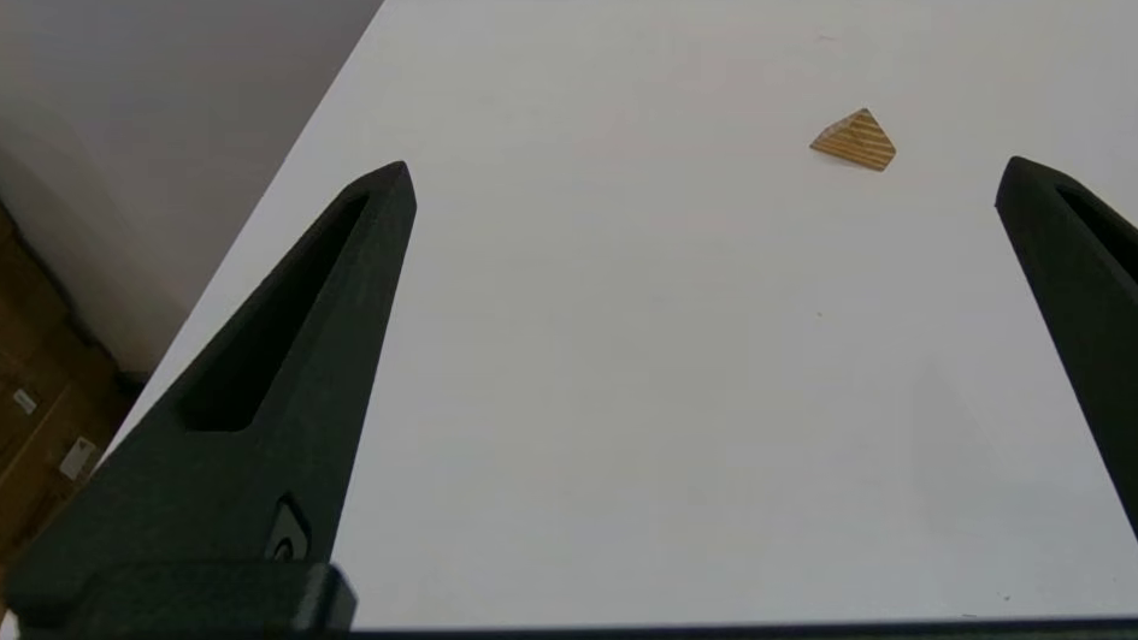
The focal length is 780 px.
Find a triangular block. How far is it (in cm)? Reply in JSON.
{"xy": [855, 138], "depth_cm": 47.9}
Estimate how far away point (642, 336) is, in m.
0.377
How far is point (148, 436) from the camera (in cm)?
7.1
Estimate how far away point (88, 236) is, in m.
1.036
